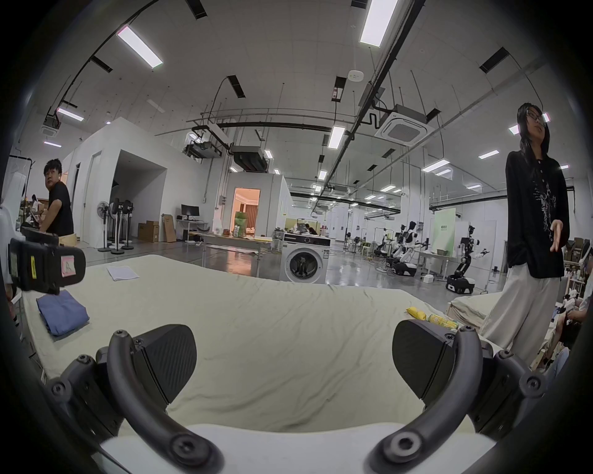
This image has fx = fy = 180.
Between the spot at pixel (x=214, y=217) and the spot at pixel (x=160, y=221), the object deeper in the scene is the spot at pixel (x=214, y=217).
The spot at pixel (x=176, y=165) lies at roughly 4.63 meters from the camera.
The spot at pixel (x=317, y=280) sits 2.16 meters from the camera.
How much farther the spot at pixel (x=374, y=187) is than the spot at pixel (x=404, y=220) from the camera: 2.04 meters.
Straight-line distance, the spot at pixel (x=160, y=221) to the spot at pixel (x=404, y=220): 8.92 meters.
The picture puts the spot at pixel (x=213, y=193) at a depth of 6.26 meters.
